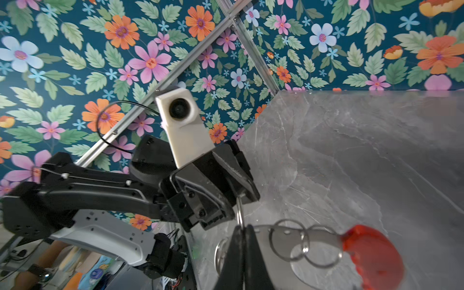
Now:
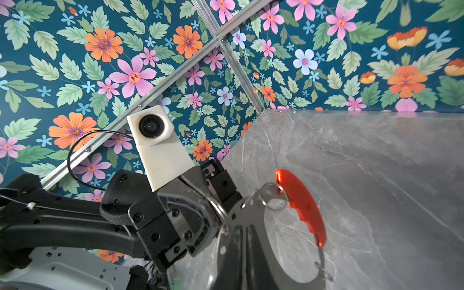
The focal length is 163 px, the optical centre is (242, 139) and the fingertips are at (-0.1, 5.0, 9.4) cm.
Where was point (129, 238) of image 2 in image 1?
[144, 201]
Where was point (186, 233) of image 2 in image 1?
[201, 211]
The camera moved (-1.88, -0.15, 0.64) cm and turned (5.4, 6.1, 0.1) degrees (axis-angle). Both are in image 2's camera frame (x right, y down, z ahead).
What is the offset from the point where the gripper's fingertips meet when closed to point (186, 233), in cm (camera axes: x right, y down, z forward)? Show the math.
Same point in image 1: (201, 211)
Lens distortion: small
With the camera's turn undone = (201, 211) rotated by (-5.4, -6.1, -0.1) degrees = (180, 233)
Disparity in x = 180 − 186 = -6 px, too small to triangulate
Depth ≈ 14.8 cm
Right of the camera ≈ -5.2 cm
Down from the camera ≈ 8.0 cm
From the fingertips = (right, down, depth) − fingertips = (-5.2, 8.0, 14.8) − (-0.1, 5.0, 9.4) = (-5.1, 3.0, 5.4) cm
Between the fingers? no
